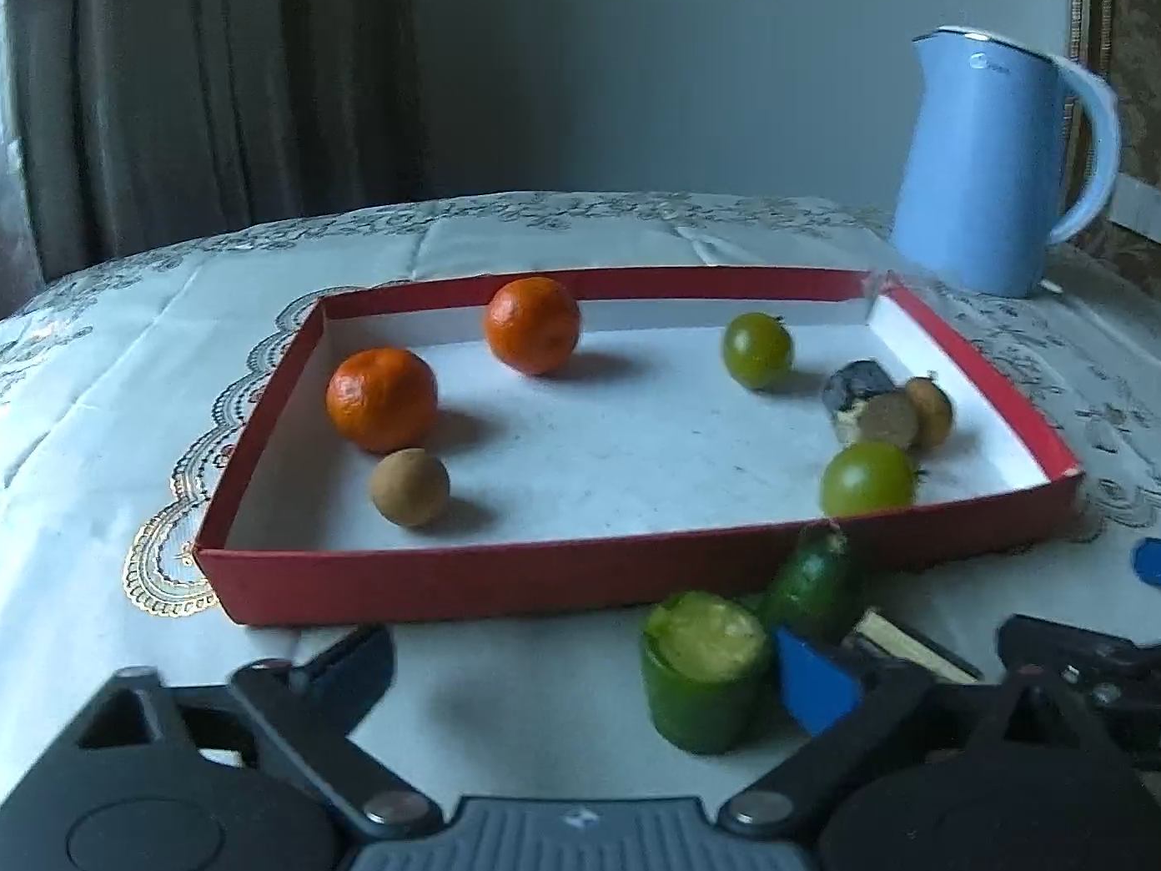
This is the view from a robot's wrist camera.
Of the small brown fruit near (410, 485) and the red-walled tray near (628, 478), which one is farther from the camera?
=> The red-walled tray
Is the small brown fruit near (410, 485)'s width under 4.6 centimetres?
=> Yep
